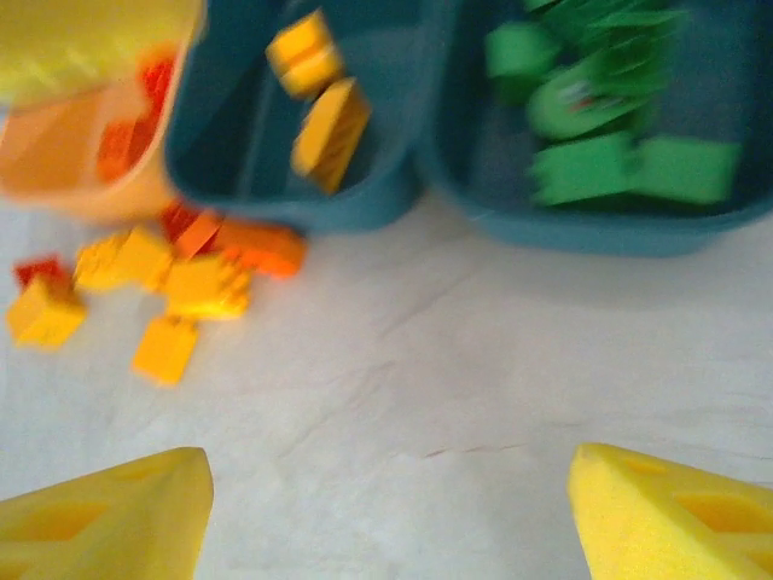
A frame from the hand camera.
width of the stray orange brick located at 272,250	2.8 cm
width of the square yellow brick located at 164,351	3.5 cm
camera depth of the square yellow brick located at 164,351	30.9 cm
